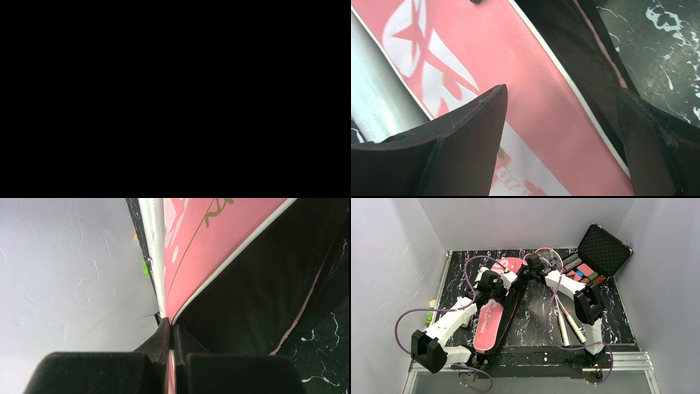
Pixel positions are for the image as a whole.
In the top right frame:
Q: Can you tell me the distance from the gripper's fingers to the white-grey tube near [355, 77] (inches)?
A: 10.3 inches
